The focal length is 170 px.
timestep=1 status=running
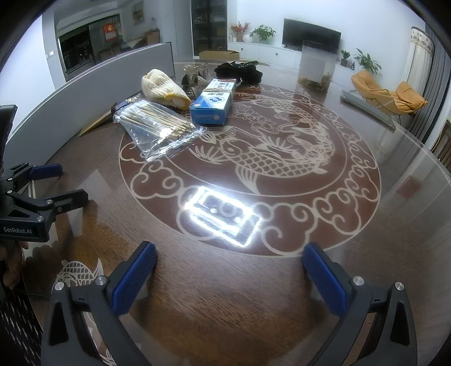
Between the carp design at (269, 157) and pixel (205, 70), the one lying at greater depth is pixel (205, 70).
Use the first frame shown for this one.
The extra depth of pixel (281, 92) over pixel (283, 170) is 5.1 in.
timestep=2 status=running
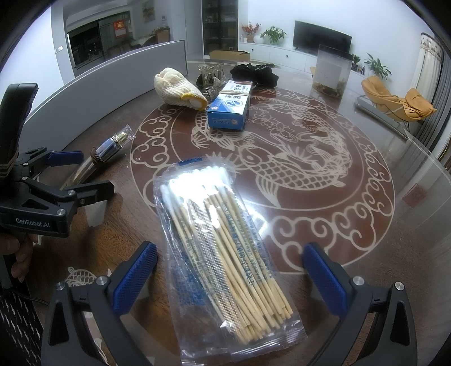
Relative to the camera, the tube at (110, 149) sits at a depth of 6.4 in.
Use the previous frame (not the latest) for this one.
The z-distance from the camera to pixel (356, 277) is 2.5 in.
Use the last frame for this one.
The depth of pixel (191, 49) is 111.9 in.
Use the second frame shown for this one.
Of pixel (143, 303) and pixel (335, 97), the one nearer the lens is pixel (143, 303).
